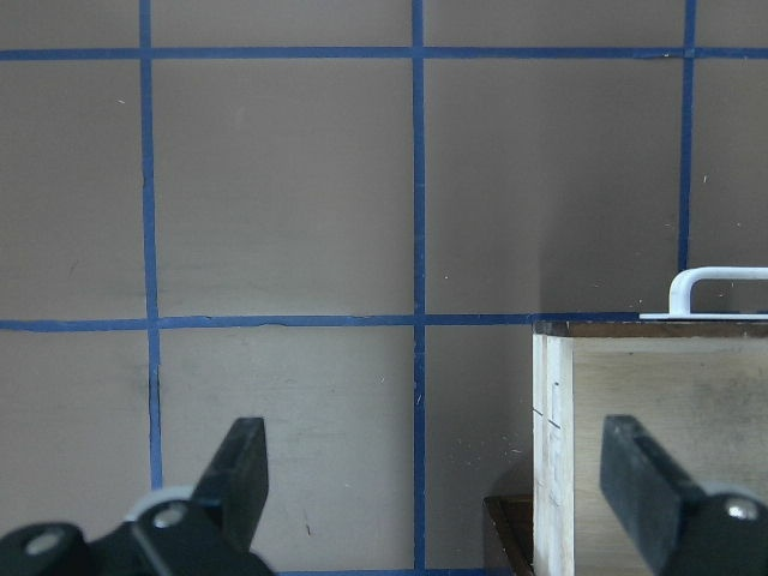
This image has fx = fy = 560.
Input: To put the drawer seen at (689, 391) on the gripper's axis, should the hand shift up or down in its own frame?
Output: Move down.
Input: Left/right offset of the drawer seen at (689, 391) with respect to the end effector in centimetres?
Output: Best guess: 19.3 cm to the right.
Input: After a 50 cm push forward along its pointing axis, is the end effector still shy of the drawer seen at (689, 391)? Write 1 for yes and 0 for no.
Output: 0
